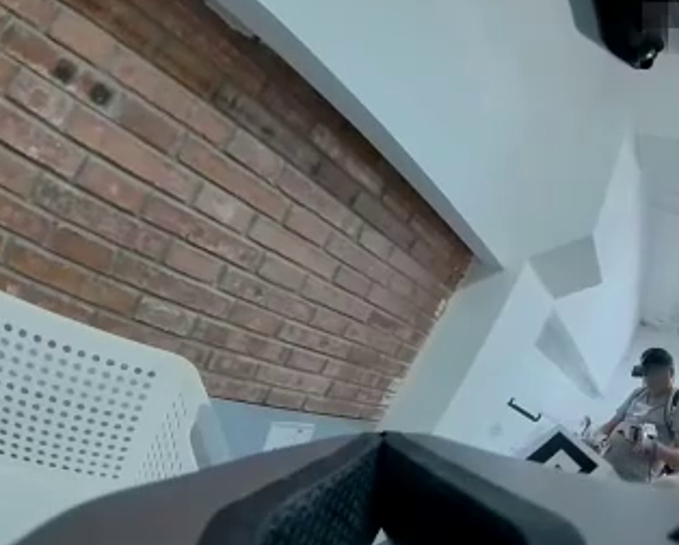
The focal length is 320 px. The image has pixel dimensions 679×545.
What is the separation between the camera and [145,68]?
1.449ft

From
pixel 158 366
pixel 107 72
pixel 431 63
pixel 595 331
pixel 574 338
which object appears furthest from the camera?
pixel 595 331

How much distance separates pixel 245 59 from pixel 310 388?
0.760 meters

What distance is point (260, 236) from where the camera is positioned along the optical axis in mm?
646

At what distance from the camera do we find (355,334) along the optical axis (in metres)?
0.869

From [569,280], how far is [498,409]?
57.6 cm

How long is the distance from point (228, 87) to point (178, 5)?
164 millimetres

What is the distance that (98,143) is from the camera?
445 mm

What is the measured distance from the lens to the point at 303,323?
0.765 meters

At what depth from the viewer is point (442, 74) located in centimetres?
58.1

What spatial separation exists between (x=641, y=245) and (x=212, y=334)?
358.3 cm

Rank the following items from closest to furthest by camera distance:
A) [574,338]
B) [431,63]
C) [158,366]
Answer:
[158,366]
[431,63]
[574,338]

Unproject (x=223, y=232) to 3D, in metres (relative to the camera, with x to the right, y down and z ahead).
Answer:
(-0.218, -0.075, 0.603)

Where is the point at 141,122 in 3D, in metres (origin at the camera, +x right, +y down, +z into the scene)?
(-0.324, -0.241, 0.469)

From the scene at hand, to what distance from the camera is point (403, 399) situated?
1.029 m

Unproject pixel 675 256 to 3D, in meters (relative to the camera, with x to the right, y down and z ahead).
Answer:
(3.558, -0.188, 2.409)

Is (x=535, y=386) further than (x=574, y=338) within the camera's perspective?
Yes

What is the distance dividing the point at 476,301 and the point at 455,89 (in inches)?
25.43

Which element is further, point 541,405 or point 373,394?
point 541,405

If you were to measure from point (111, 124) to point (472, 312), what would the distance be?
3.341 feet

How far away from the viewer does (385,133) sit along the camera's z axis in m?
0.578

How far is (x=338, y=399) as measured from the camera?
90.8 cm

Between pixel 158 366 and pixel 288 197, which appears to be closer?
pixel 158 366
